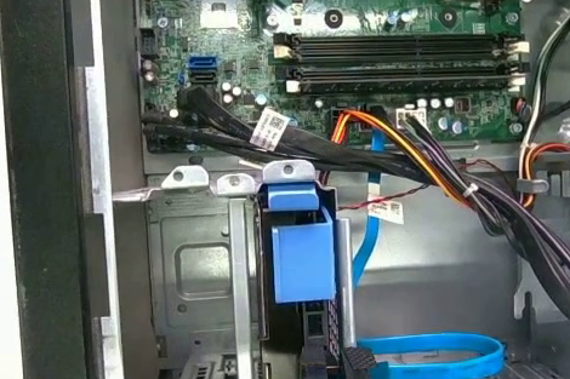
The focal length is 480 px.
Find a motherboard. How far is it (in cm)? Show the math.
Pixel: (288, 0)
Endpoints: (138, 15), (520, 15)
Apparent size = 520 - 138 = 382 px
Actual size ≈ 24.3 cm
Depth = focal length · actual size / apparent size = 480 · 24.3 / 382 = 30.5 cm
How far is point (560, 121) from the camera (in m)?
0.329
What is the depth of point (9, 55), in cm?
13.6
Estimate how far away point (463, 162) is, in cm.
32.0
